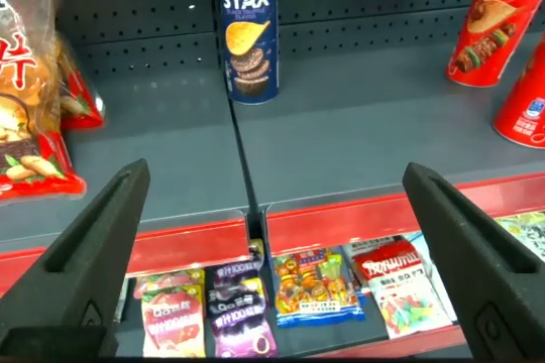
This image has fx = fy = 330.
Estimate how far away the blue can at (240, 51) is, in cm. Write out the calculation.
Actual span ≈ 6.8 cm
Edge pixels: (220, 52), (278, 51)
Apparent span = sqrt((278 - 220)^2 + (52 - 51)^2) = 58 px
Distance = focal length * actual span / apparent span = 330 * 6.8 / 58 = 38.7 cm
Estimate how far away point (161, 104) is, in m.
0.44
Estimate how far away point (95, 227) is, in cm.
9.3
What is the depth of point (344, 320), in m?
0.62
